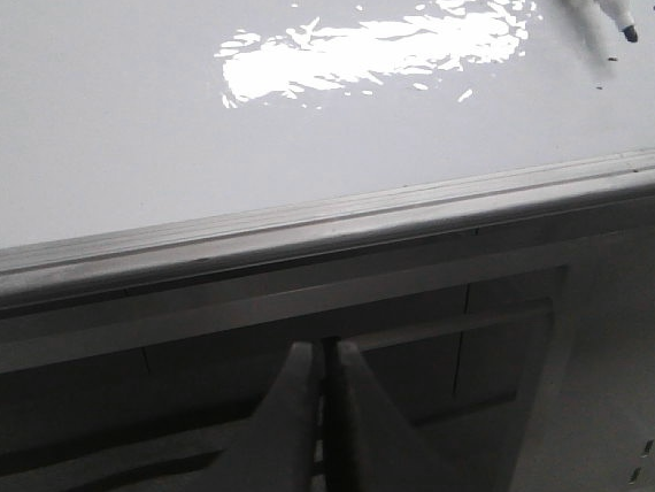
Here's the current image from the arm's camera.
Input: Give me the range from the camera to the spot at (126,35). I need it in cm. Roughly is fine.
Output: 24 centimetres
Input: I'd like the distance from the camera to the spot at (269,286). I need it in cm. Roughly is fine.
Output: 26 centimetres
Input: I'd like to know how much farther the spot at (364,128) is than the spot at (386,420) from where the camera is. I need it in cm. Roughly is fine.
Output: 17 centimetres
Input: How far is the spot at (462,252) from me, looking through this camera? I need it in cm. Roughly is fine.
Output: 28 centimetres
